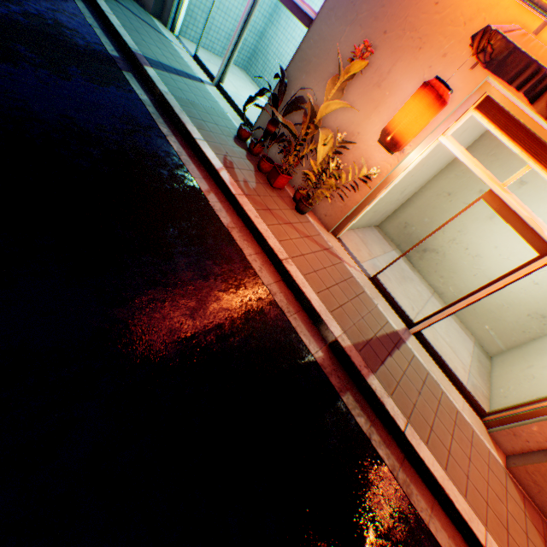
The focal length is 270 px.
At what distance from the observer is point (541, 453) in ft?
13.5

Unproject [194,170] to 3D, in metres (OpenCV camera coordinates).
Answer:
(-1.33, -1.73, 4.61)

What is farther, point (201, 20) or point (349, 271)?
point (201, 20)

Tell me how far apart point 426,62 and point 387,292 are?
3.80 meters

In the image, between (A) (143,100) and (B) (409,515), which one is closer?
(B) (409,515)

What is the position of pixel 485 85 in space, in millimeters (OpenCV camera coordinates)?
(3017, -2688, 3900)

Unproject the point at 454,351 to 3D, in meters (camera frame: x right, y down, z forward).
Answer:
(3.85, 1.67, 5.83)

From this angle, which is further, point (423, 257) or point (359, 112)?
point (423, 257)

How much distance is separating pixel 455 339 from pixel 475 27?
18.6ft

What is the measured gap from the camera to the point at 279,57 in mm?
9062

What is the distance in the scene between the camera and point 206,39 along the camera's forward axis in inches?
334

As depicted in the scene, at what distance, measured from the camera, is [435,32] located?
13.3 feet

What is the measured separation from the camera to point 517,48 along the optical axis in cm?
299

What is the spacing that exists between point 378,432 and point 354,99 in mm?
5368

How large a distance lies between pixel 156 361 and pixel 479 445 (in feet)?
16.4

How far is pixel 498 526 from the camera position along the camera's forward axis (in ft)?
11.2

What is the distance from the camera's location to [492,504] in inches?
141

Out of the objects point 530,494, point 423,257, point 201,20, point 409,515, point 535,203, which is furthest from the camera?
point 201,20

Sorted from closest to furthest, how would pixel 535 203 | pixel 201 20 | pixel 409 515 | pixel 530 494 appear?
pixel 409 515 → pixel 530 494 → pixel 535 203 → pixel 201 20

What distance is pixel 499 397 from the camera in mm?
5242

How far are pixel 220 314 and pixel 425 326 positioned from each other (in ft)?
12.7

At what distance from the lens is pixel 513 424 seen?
14.4 ft

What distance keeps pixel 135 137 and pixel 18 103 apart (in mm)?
1331
